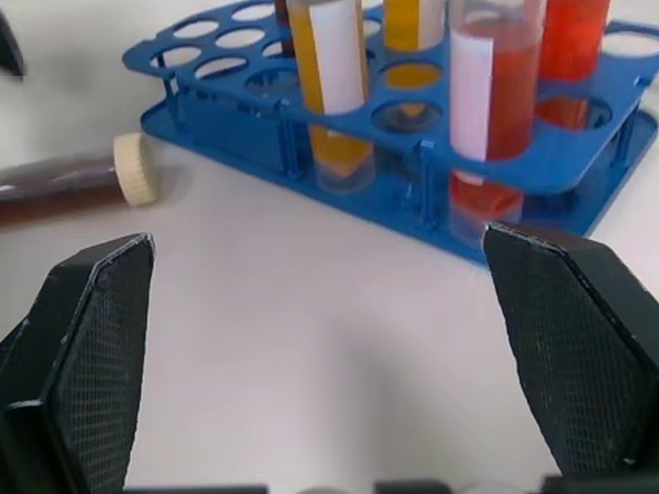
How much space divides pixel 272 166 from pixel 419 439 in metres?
0.153

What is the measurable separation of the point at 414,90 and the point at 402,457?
0.478ft

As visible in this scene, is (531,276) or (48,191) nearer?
(531,276)

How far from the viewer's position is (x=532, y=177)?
8.15 inches

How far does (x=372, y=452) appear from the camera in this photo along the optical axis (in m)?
0.179

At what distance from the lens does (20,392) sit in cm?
5.9

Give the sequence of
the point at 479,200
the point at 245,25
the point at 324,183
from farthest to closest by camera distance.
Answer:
the point at 245,25 > the point at 324,183 > the point at 479,200

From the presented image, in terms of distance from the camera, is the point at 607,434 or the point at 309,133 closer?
the point at 607,434

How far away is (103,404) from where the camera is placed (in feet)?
0.233

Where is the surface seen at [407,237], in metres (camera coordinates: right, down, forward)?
(0.031, -0.004, 0.251)

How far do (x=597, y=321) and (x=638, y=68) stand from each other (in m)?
0.215

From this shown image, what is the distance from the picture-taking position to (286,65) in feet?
0.937

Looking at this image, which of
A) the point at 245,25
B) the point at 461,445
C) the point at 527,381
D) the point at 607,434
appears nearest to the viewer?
the point at 607,434

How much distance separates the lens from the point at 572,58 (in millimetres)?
244

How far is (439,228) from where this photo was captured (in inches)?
9.65

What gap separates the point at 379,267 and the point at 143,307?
0.153 m

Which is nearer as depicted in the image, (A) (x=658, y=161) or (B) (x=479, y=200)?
(B) (x=479, y=200)

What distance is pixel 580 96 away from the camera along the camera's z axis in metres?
0.241

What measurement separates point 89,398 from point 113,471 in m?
0.012

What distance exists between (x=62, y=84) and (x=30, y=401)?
38.5 centimetres

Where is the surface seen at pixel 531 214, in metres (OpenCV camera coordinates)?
(0.077, -0.013, 0.245)

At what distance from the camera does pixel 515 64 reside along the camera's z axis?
0.629 ft

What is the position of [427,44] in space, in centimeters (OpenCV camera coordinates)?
(4.4, -9.2, 28.3)
